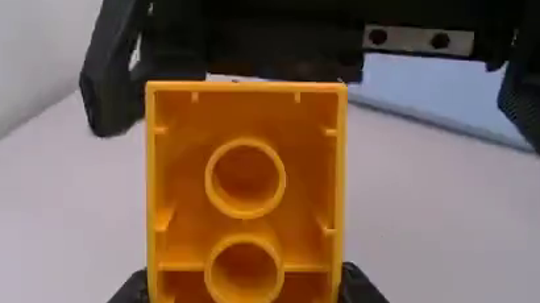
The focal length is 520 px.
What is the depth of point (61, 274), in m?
0.36
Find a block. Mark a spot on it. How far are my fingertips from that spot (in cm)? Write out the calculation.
Where the fingertips would meet: pixel (245, 294), depth: about 9.5 cm
Block: pixel (245, 156), depth: about 8.8 cm
Forward = object depth - fingertip depth = 8.8 - 9.5 = -0.7 cm
Right of the fingertips: about 0.0 cm
Down from the fingertips: about -2.6 cm
Total distance = sqrt(forward^2 + right^2 + down^2) = sqrt((-0.7)^2 + 0.0^2 + (-2.6)^2) = 2.7 cm
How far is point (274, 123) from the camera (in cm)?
8.7
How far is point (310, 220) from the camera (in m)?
0.09
